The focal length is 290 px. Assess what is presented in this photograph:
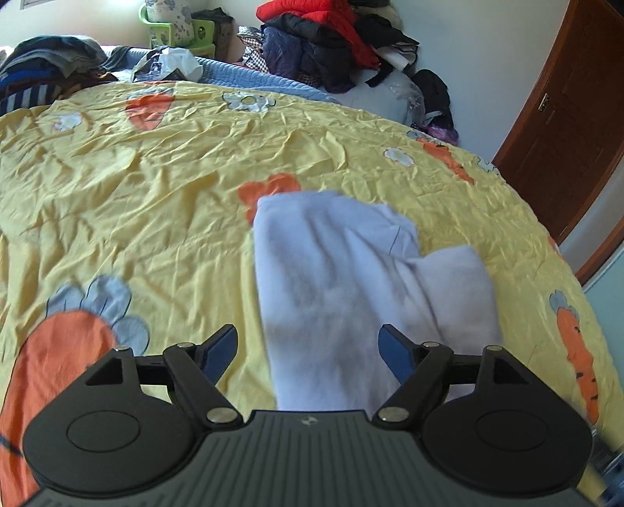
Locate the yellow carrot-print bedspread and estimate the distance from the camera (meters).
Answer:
[155,194], 0.256 meters

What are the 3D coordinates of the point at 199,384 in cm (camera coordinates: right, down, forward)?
(-3.0, 3.5, 7.3)

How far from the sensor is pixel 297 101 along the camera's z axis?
535 millimetres

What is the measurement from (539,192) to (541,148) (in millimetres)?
331

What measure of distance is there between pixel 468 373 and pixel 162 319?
0.607 ft

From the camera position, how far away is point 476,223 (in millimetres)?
399

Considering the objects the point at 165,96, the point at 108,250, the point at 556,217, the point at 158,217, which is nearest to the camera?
the point at 108,250

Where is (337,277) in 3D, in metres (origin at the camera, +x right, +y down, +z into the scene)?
(0.022, 0.013, 0.217)

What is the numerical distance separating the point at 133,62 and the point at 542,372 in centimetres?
121.3

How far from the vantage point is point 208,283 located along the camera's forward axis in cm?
21.2

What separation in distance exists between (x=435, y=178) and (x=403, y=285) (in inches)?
13.58

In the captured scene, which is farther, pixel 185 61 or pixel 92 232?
pixel 185 61

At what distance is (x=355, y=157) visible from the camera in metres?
0.423

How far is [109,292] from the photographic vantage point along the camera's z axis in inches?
7.11

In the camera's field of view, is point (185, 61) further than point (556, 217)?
No

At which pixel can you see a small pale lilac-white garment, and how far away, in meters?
[351, 281], 0.217 meters

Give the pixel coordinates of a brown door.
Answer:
[565,116]

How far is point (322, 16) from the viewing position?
990mm

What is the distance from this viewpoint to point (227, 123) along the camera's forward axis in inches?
15.68

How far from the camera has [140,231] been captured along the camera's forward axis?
0.737 feet
